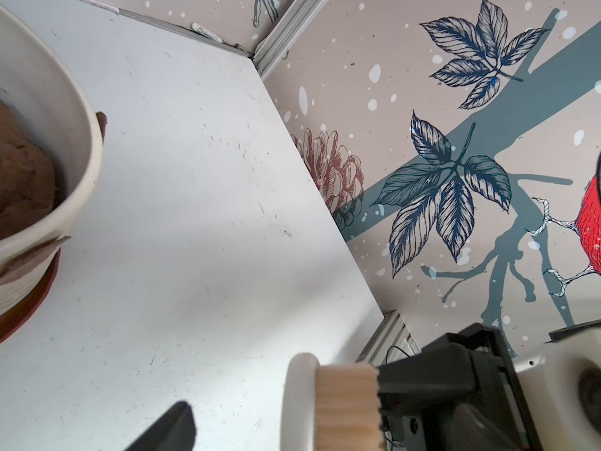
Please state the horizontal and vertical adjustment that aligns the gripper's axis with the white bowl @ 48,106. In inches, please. 8.4 left / 3.1 up
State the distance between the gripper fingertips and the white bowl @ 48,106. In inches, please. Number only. 11.5
